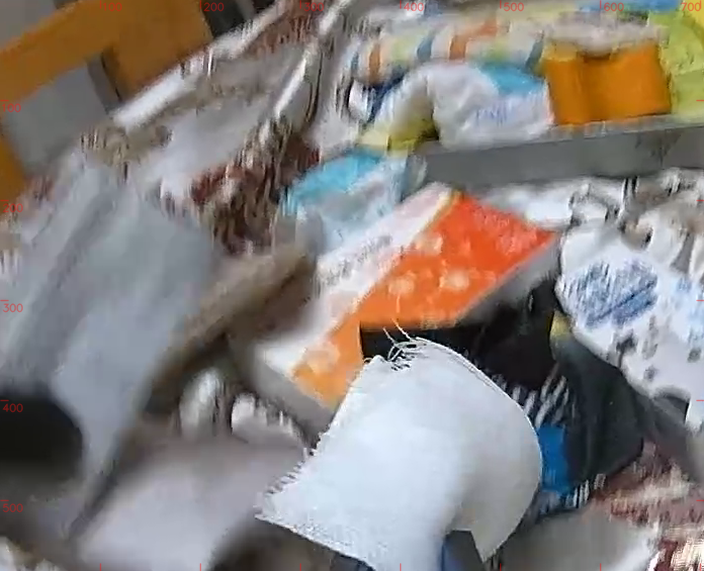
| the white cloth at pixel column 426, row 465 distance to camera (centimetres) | 14.6 |
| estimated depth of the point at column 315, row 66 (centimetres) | 50.6 |
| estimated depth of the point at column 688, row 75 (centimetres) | 47.1 |
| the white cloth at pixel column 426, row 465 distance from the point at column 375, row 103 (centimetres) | 40.1 |
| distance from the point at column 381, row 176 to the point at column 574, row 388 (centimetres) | 15.3 |
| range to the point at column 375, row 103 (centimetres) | 51.2 |
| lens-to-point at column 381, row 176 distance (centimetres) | 36.7 |
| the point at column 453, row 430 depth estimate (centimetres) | 15.4 |
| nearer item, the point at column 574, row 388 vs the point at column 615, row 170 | point at column 574, row 388 |
